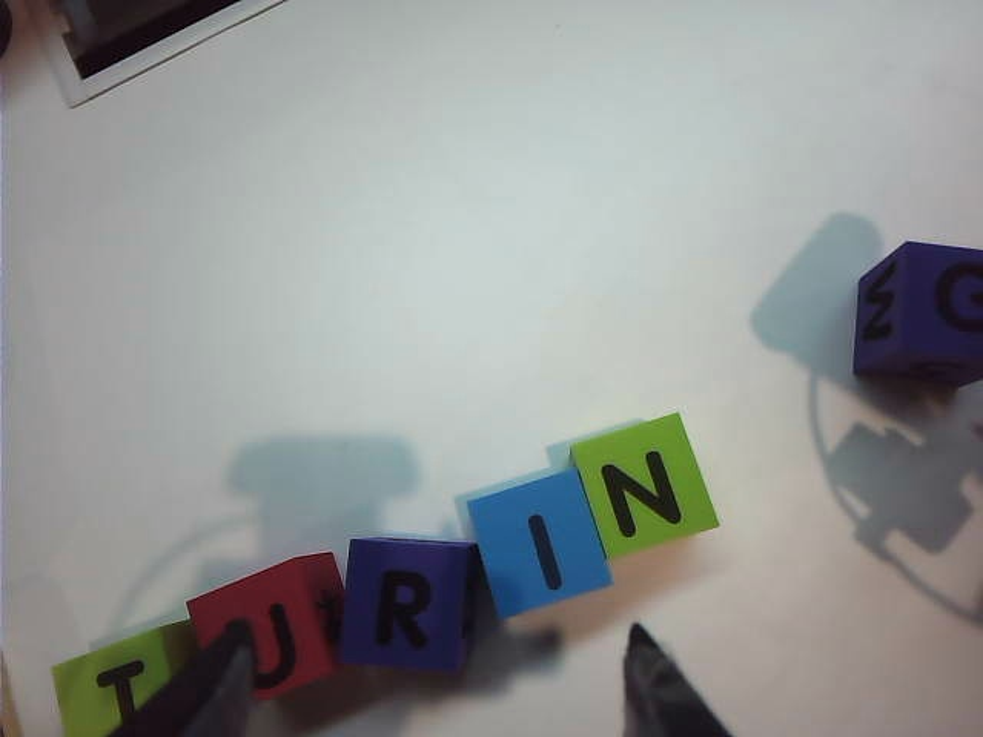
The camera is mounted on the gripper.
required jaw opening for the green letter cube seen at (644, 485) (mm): 48
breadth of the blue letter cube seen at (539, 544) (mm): 49
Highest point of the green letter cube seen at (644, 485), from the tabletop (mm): 51
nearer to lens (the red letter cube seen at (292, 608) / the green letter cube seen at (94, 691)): green letter cube
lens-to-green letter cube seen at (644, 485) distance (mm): 292
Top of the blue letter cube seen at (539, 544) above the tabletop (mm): 50
